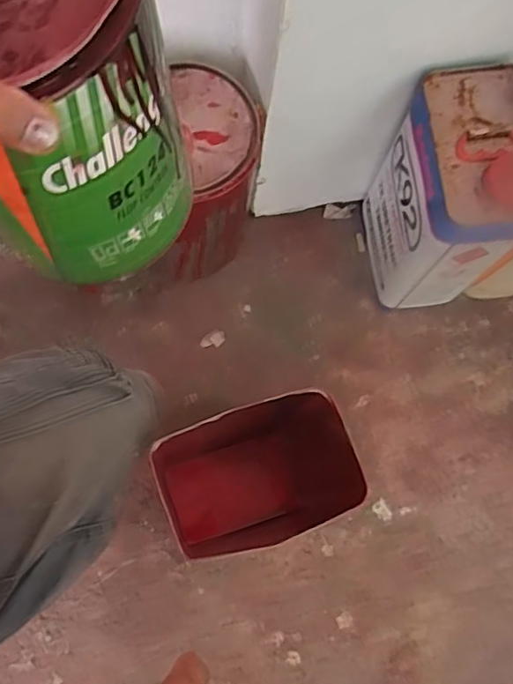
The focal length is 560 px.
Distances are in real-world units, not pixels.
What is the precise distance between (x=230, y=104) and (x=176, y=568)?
526 millimetres

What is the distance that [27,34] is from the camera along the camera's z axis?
0.966ft

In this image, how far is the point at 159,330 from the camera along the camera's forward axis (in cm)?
73.5

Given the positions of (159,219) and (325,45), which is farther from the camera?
(325,45)

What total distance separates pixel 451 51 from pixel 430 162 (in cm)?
10.4

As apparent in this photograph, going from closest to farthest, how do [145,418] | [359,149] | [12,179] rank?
[12,179] < [145,418] < [359,149]

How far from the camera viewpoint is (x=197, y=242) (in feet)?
2.172

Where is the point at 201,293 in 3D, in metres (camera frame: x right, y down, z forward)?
(-0.076, -0.063, 0.757)

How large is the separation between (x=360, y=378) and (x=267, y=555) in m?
0.256

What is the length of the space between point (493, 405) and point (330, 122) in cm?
40.8

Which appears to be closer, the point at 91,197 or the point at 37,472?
the point at 91,197

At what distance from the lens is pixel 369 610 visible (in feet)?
2.177

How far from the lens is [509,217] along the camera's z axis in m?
0.561

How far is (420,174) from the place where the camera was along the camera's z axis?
615 millimetres

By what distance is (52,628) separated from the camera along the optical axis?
61.1 centimetres

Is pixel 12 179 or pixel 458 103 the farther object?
pixel 458 103

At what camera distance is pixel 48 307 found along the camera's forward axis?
734mm

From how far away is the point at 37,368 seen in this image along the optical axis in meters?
0.443

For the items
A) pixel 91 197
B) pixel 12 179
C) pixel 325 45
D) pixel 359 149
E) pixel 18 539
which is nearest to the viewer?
pixel 12 179

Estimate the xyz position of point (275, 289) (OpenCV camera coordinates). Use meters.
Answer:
(0.023, -0.069, 0.771)

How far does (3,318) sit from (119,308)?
157 mm

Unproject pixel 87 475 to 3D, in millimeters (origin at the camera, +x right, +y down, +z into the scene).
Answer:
(-134, 106, 426)

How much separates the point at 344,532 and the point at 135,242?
453 millimetres
